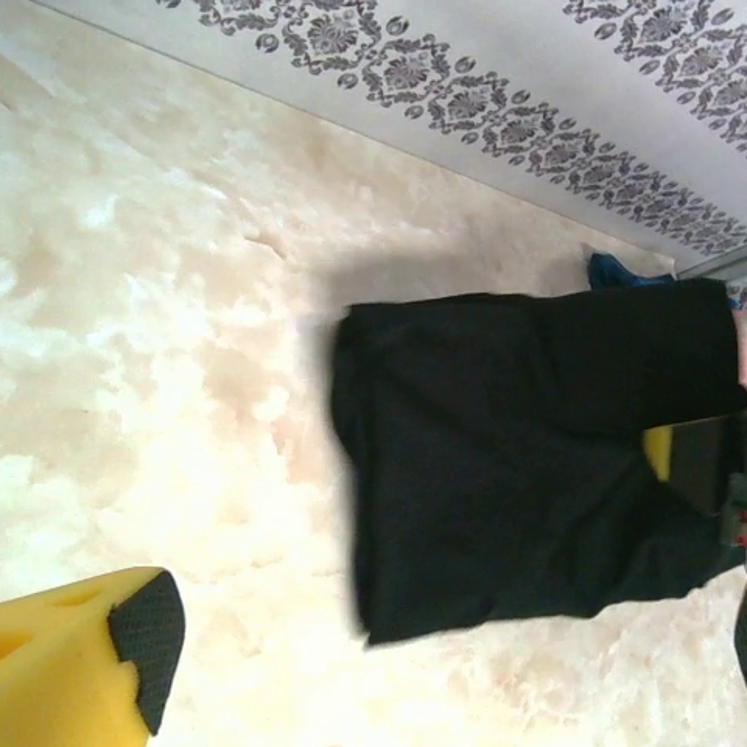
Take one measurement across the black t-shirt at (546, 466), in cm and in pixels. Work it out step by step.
Actual span ≈ 22.1 cm
Edge pixels: (524, 296), (566, 616)
Span in the image = √((566 - 524)² + (616 - 296)²) = 323 px
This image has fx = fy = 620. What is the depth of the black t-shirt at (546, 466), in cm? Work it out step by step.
Depth = focal length · actual span / span in the image = 620 · 22.1 / 323 = 42.4 cm
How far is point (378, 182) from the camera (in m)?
0.47
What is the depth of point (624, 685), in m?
0.52
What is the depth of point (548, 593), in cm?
40.5
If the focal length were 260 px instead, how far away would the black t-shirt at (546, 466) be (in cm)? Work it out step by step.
Depth = focal length · actual span / span in the image = 260 · 22.1 / 323 = 17.8 cm
